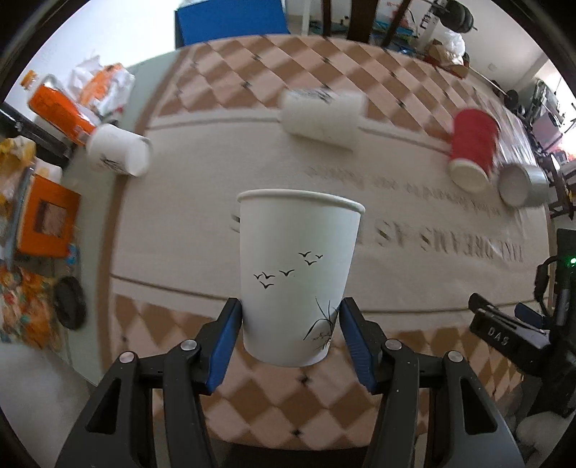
depth of the checkered tablecloth seen at column 251, row 388
Measure in cm. No need to be exact.
=> 21
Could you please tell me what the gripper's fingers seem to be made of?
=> They seem to be made of plastic.
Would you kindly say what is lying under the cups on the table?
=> A tablecloth with checkered patterns
How far does the spot at column 413, row 220 lie from the point of view of this shot? Measure in cm. No need to be exact.
=> 24
Depth of the spot at column 188, row 184 from the viewer? Measure in cm. No need to be exact.
=> 25
What's farther from the viewpoint: the spot at column 294, row 345 or the spot at column 478, row 222?
=> spot at column 478, row 222
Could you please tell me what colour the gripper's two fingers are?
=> Black
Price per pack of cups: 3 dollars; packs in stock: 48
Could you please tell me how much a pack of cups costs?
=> A pack of cups costs 3 dollars.
